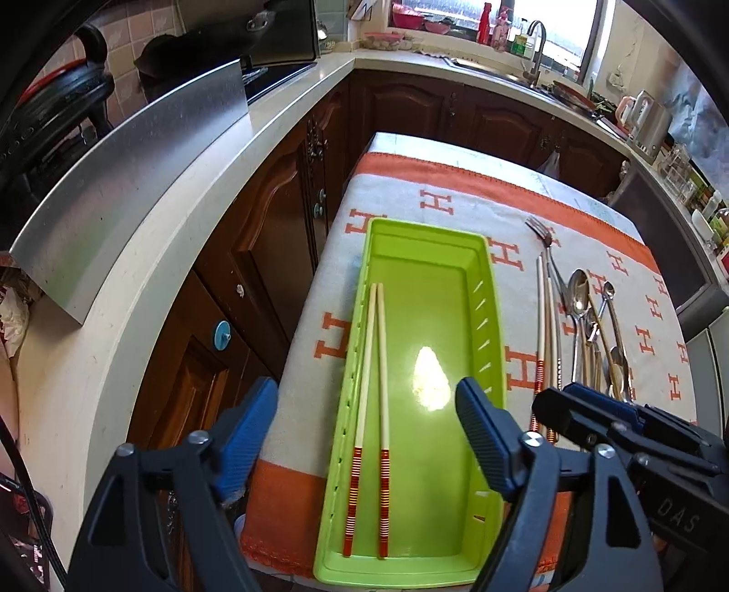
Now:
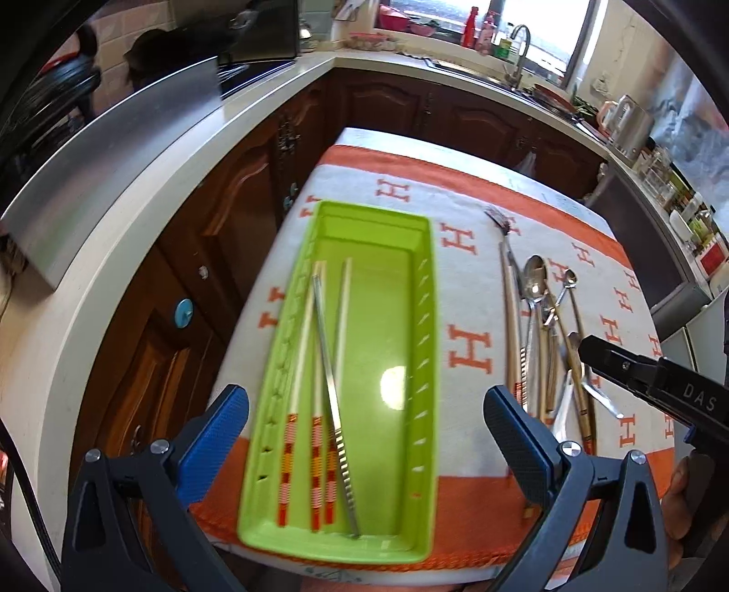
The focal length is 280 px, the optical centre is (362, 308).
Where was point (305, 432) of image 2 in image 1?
[372, 465]
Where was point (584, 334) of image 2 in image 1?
[622, 347]
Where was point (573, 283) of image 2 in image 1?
[611, 295]
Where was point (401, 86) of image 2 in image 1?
[424, 87]
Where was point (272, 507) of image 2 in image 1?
[338, 539]
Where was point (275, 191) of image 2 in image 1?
[306, 200]
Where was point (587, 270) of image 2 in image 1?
[621, 279]
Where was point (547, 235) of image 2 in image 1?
[584, 245]
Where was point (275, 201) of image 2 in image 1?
[306, 210]
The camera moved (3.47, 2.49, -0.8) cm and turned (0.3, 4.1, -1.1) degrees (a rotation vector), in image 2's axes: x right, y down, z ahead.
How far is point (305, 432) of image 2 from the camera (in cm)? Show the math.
In image 1: (372, 465)
Lens distortion: too large to triangulate
Depth by eye ~ 19.8 cm
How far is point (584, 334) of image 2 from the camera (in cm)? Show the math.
In image 1: (622, 347)
Lens distortion: too large to triangulate
Depth by eye ~ 28.3 cm
